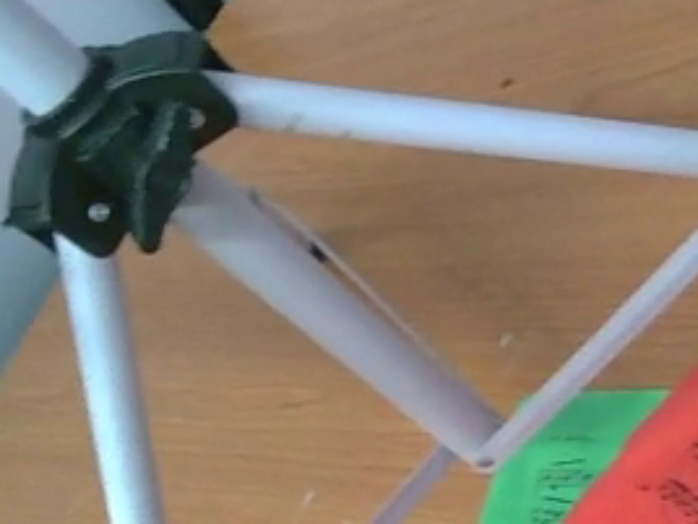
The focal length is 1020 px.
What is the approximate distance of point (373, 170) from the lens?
0.612 meters

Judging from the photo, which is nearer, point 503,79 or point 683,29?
point 683,29

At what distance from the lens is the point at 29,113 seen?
260 millimetres

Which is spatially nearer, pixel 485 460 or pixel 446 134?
pixel 446 134

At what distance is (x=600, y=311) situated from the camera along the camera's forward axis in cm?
43.7

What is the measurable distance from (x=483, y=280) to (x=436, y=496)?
0.113m

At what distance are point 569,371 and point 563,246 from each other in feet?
0.517

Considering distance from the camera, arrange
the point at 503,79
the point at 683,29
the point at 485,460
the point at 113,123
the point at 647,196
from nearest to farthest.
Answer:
the point at 113,123 → the point at 485,460 → the point at 647,196 → the point at 683,29 → the point at 503,79

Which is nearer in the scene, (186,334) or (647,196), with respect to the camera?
(647,196)

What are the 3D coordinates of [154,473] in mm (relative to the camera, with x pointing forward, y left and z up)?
(269, 48, -54)

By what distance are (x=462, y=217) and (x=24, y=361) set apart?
35.8 cm

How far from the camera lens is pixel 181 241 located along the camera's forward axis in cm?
70.4

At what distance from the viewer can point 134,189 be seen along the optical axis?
251mm

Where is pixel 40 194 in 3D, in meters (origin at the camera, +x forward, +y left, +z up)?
(0.249, 0.070, 0.015)

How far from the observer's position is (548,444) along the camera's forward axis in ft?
1.353

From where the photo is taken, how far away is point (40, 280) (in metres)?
0.865

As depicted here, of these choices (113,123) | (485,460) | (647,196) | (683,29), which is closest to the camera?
(113,123)

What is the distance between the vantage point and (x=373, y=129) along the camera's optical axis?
26.4 cm

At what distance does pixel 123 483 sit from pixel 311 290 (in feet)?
0.252

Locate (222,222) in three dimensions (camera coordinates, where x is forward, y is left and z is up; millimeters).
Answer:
(282, 33, 10)

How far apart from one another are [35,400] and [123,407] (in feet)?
1.517

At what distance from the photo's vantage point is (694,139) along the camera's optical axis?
0.892ft

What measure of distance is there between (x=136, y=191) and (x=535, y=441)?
0.228 metres
